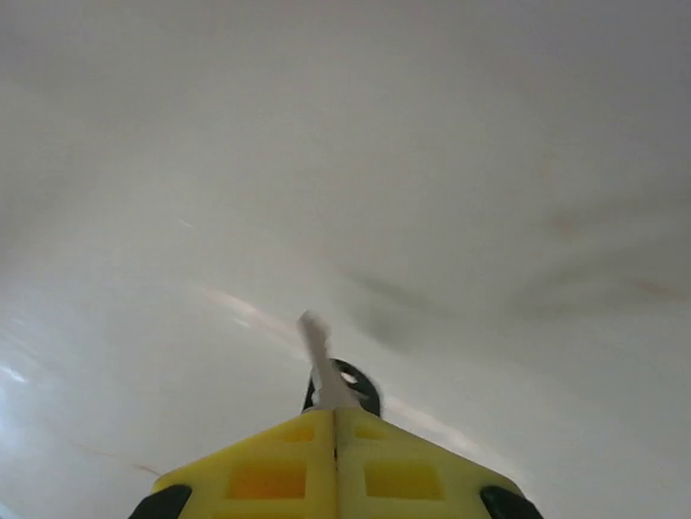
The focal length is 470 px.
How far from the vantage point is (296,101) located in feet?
0.500

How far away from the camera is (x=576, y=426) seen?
0.142 m

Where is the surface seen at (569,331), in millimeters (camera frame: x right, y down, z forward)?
(66, 21, 140)

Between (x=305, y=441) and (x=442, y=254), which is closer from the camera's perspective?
(x=305, y=441)

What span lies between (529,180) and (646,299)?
4.6 cm

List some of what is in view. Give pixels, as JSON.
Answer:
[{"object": "key", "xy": [322, 360]}]

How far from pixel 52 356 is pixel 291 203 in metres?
0.126

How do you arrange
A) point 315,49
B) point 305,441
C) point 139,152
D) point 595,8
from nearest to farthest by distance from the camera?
point 305,441 < point 595,8 < point 315,49 < point 139,152

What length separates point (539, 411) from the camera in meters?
0.145

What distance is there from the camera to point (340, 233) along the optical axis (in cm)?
15.4

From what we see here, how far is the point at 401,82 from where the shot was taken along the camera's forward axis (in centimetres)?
14.3

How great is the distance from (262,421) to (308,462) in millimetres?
107

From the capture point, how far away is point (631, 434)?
0.456ft

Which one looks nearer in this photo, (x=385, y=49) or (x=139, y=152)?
(x=385, y=49)

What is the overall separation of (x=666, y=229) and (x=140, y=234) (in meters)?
0.170

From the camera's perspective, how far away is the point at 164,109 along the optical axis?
0.540 ft

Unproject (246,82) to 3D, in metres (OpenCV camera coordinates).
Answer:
(-0.033, -0.059, 0.156)

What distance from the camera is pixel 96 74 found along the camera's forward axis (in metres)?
0.170
